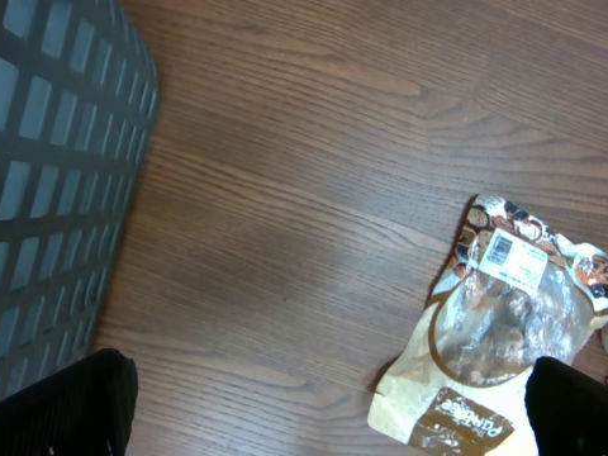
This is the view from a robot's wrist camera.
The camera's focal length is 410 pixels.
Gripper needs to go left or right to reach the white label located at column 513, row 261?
Right
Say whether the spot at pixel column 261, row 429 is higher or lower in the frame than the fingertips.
Lower
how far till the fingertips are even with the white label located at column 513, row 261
9.0 in
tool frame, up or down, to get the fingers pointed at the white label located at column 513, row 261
Down
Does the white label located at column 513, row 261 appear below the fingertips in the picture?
No
